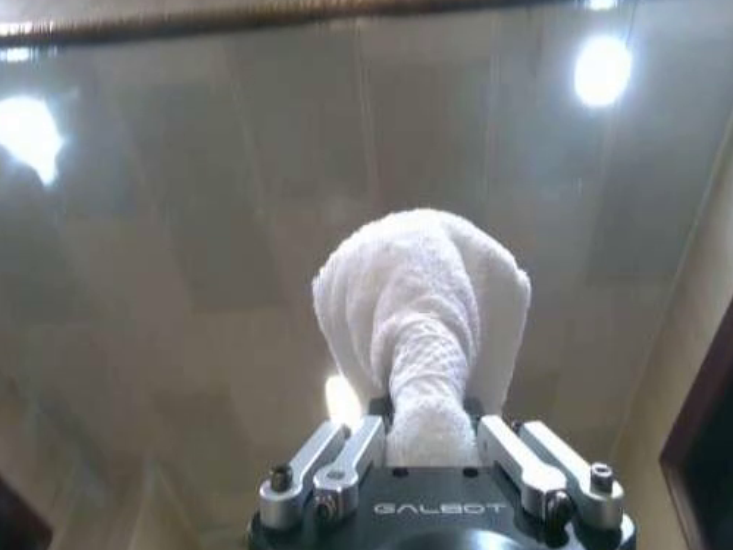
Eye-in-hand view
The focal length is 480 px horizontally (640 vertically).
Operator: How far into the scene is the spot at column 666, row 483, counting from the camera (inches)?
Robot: 50.7
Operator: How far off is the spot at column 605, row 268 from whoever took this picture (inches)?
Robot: 46.1
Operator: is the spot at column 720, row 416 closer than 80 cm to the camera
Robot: no
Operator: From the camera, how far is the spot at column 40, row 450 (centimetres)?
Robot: 156.7
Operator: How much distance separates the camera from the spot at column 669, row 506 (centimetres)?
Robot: 130.2
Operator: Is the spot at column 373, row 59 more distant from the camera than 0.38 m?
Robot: yes
